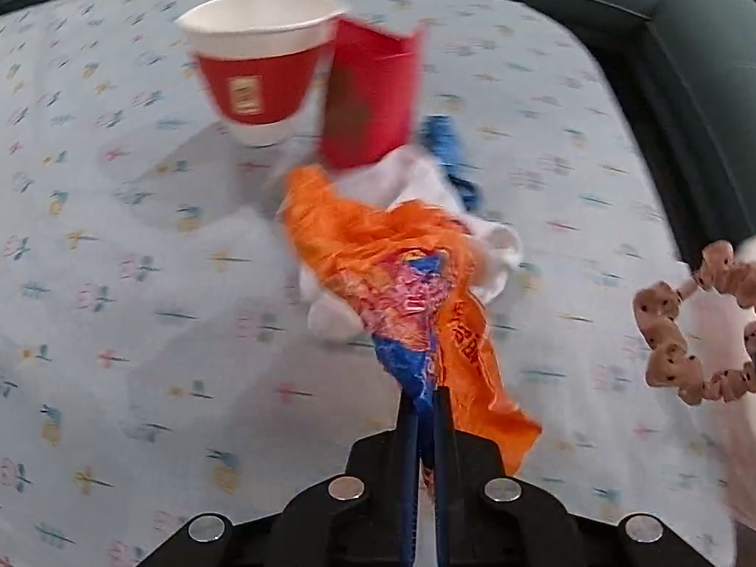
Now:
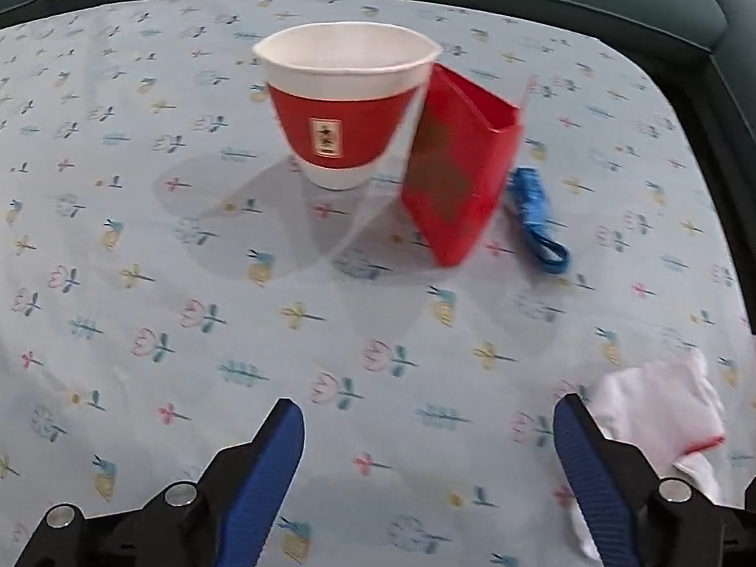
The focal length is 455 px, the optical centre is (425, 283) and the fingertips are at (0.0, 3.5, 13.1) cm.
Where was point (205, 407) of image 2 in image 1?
[141, 349]
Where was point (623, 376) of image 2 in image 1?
[541, 306]
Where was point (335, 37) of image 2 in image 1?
[251, 4]
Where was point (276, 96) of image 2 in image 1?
[203, 65]
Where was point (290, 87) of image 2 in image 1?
[210, 51]
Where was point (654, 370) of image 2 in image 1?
[574, 300]
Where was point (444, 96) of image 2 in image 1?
[348, 47]
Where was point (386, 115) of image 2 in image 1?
[299, 70]
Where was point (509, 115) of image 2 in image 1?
[398, 49]
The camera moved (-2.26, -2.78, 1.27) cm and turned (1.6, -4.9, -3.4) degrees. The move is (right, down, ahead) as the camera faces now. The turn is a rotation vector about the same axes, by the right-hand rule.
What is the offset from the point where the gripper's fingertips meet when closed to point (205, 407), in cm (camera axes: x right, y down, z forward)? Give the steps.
In image 1: (141, 349)
Lens distortion: too large to triangulate
Depth by eye ~ 18.9 cm
Right of the camera ~ -10.3 cm
Down from the camera ~ 5.8 cm
Offset = (right, down, depth) - fingertips = (-10.3, 5.8, 18.9) - (0.0, 3.5, 13.1) = (-10.3, 2.3, 5.8) cm
Between the fingers? no
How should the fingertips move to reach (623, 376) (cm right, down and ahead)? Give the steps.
In image 1: (541, 306)
Lens distortion: too large to triangulate
Depth by eye ~ 22.2 cm
Right of the camera ~ 10.5 cm
Down from the camera ~ 5.0 cm
Offset = (right, down, depth) - fingertips = (10.5, 5.0, 22.2) - (0.0, 3.5, 13.1) = (10.5, 1.5, 9.1) cm
Between the fingers? no
